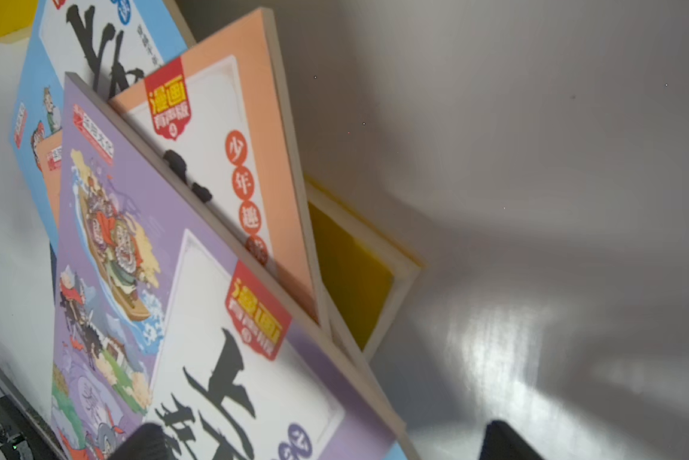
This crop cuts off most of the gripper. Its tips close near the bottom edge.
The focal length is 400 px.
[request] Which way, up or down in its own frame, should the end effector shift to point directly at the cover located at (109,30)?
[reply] up
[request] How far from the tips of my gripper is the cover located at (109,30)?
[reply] 15.2cm
